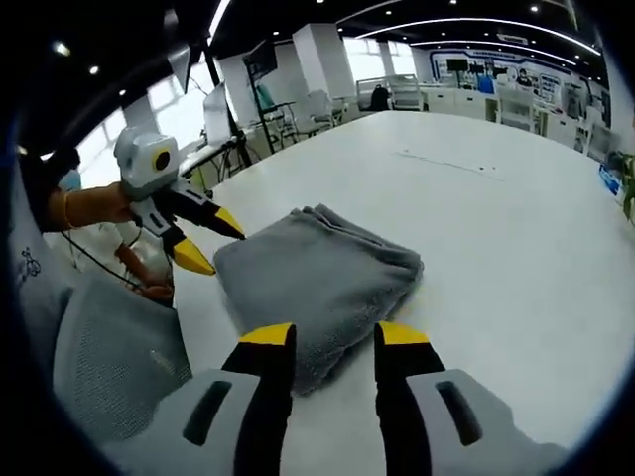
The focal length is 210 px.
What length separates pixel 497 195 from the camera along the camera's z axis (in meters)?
0.27

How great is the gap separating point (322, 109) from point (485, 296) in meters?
3.63

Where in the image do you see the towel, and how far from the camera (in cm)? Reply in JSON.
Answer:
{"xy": [322, 283], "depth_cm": 18.6}

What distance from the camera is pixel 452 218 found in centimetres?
26.5

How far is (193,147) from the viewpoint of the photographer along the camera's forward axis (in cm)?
358.3

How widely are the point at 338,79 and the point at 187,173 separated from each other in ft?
13.96

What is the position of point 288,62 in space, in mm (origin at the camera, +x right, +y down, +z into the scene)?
(-899, -3929, 3637)

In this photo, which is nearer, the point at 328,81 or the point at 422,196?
the point at 422,196

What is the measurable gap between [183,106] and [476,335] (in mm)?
5034

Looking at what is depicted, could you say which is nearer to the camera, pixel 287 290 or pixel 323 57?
pixel 287 290

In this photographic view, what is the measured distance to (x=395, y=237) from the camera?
0.27 m

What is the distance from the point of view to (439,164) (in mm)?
399

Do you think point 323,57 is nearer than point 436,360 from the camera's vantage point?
No

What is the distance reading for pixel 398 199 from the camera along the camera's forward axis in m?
0.33

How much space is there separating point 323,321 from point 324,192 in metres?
0.30

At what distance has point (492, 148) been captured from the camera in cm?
41.5

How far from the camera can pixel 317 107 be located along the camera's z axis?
3148mm

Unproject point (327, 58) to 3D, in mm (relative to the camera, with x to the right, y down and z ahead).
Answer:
(17, -3569, 3203)
